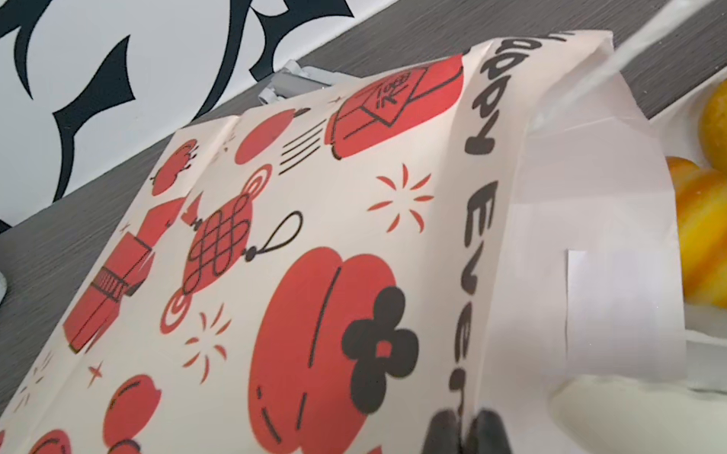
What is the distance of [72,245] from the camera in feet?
1.60

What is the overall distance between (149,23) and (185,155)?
0.924ft

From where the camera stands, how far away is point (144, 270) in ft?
0.79

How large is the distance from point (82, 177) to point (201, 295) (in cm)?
42.7

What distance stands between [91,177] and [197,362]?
0.45 meters

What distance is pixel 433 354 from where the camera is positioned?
0.10m

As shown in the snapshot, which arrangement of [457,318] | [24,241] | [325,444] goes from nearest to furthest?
[457,318]
[325,444]
[24,241]

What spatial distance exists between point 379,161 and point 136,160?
0.42 m

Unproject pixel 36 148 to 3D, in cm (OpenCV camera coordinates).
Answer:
(-29.0, -7.2, 52.5)

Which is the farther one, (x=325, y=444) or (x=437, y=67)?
(x=437, y=67)

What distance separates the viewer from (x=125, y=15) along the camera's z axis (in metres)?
0.47

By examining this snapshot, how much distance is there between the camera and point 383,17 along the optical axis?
0.49 m

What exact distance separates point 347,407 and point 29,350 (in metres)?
0.41

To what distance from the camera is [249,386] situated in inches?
5.85

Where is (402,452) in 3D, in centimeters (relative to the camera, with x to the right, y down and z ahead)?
(0.9, 3.9, 10.2)

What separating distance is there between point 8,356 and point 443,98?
0.43 meters

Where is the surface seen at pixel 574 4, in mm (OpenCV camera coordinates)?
(183, -180, 400)

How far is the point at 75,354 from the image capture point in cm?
24.3

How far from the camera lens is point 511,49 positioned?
13.6 centimetres

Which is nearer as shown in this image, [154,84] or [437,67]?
[437,67]

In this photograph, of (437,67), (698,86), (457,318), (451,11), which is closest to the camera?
(457,318)

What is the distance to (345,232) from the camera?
15.2cm
